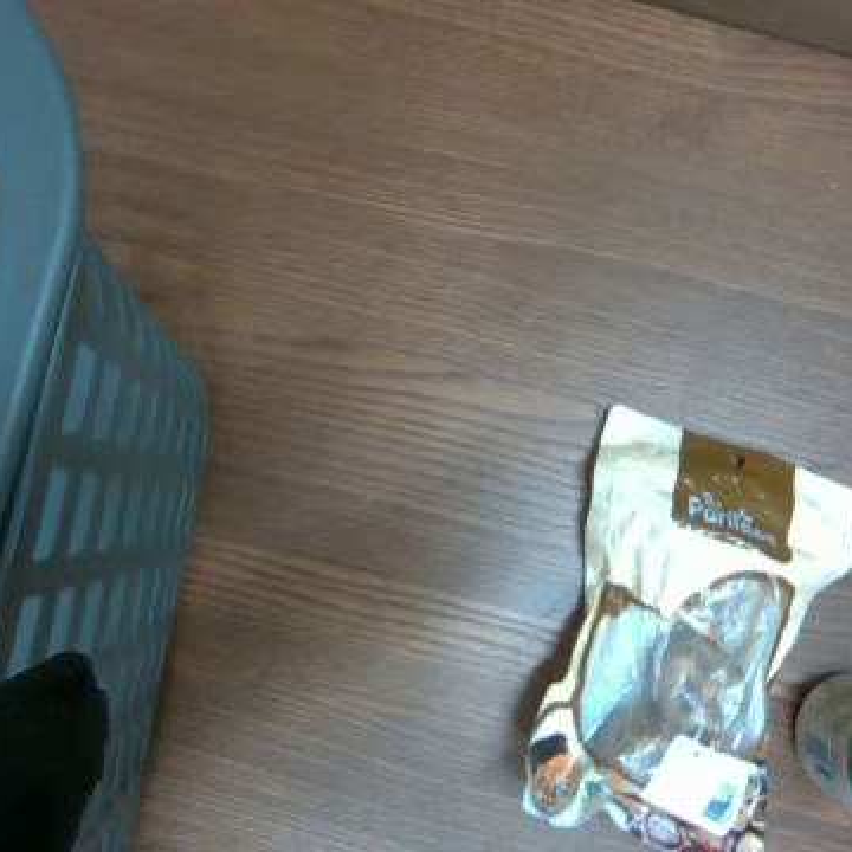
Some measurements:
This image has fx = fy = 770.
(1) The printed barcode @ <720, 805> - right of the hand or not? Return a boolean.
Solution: true
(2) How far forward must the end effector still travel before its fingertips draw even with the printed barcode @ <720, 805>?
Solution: 19.3 centimeters
